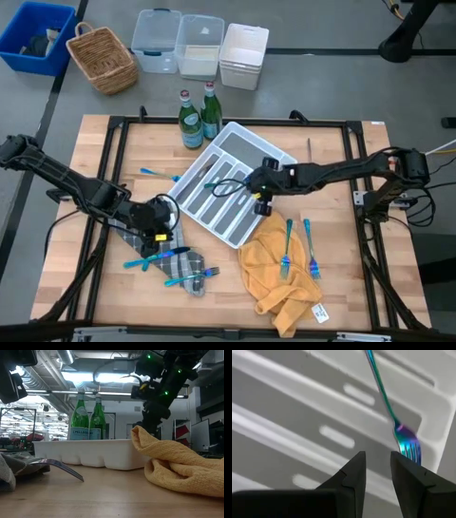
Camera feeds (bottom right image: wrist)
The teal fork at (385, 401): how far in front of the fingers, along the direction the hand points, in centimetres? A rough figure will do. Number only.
12
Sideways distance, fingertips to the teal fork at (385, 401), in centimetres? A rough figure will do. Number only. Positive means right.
+2
